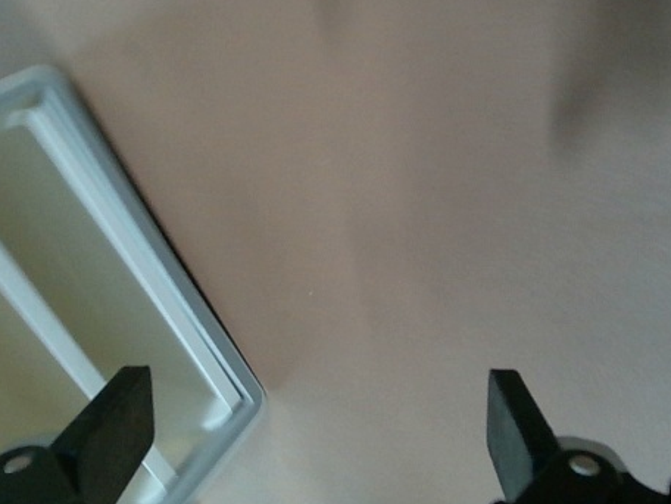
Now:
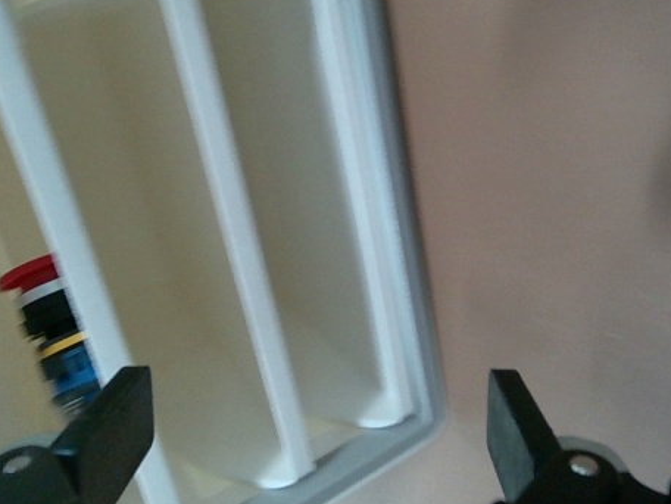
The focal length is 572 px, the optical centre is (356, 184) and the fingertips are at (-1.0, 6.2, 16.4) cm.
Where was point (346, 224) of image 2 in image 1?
[135, 285]
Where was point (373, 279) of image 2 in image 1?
[168, 318]
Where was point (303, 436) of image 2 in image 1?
[162, 456]
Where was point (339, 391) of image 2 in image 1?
[181, 411]
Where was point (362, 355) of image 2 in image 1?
[189, 377]
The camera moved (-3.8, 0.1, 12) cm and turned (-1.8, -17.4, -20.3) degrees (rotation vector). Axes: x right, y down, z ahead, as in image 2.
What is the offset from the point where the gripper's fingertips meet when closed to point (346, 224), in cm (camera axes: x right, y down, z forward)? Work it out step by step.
Same point in image 1: (135, 285)
Lens distortion: small
Corrected for the turn = (135, 285) rotated by (1.8, 17.4, 20.3) degrees = (300, 213)
Disparity in x = 300 − 346 = -46 px
Pixels from centre = 300 − 356 = -56 px
Depth = (focal length × move right − pixels from centre × move ahead) ÷ disparity = (572 × (-3.8) − (-56) × 12) ÷ (-46) = (-2173.6 − (-672)) ÷ (-46) = -1501.6 ÷ (-46) = 32.6 cm
Right of the camera = (x − centre x) × depth ÷ focal length = (346 − 356) × 32.6 ÷ 572 = -0.6 cm
Down from the camera = (y − centre y) × depth ÷ focal length = (224 − 184) × 32.6 ÷ 572 = 2.3 cm
Offset = (right, down, depth) − fingertips = (-0.6, 2.3, 32.6) − (-1.0, 6.2, 16.4) = (0.4, -3.9, 16.2) cm
Is that point where the fingertips would close? no
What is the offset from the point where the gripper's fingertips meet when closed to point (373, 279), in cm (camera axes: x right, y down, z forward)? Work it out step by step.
Same point in image 1: (168, 318)
Lens distortion: small
Corrected for the turn = (168, 318) rotated by (1.8, 17.4, 20.3) degrees = (316, 253)
Disparity in x = 316 − 373 = -57 px
Pixels from centre = 316 − 356 = -40 px
Depth = (focal length × move right − pixels from centre × move ahead) ÷ disparity = (572 × (-3.8) − (-40) × 12) ÷ (-57) = (-2173.6 − (-480)) ÷ (-57) = -1693.6 ÷ (-57) = 29.7 cm
Right of the camera = (x − centre x) × depth ÷ focal length = (373 − 356) × 29.7 ÷ 572 = 0.9 cm
Down from the camera = (y − centre y) × depth ÷ focal length = (279 − 184) × 29.7 ÷ 572 = 4.9 cm
Offset = (right, down, depth) − fingertips = (0.9, 4.9, 29.7) − (-1.0, 6.2, 16.4) = (1.9, -1.3, 13.3) cm
Is that point where the fingertips would close? no
